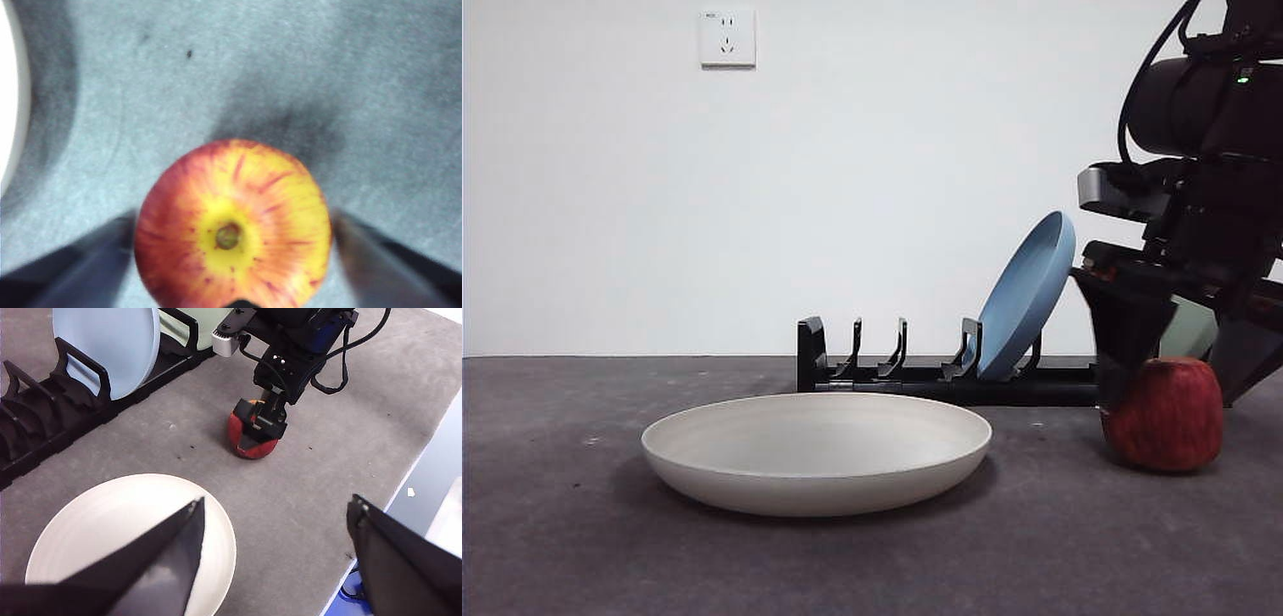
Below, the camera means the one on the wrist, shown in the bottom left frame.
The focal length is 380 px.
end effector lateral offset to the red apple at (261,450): left: 21 mm
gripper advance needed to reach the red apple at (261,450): 346 mm
